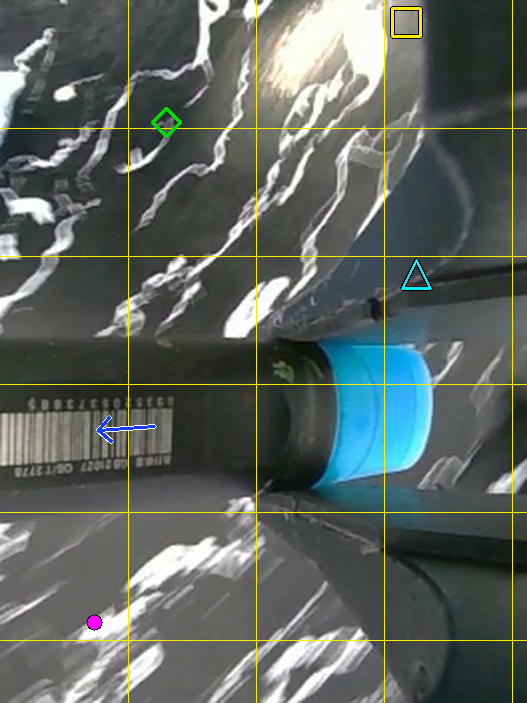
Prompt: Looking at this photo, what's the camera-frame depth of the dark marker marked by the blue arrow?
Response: 10.6 cm.

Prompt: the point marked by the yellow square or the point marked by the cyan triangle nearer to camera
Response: I'd say the point marked by the cyan triangle.

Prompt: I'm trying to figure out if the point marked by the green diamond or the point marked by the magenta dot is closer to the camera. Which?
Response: The point marked by the green diamond is closest.

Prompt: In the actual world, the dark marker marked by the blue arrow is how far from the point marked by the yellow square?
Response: Around 27.1 cm.

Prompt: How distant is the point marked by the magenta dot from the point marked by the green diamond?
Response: Around 27.0 cm, point to point.

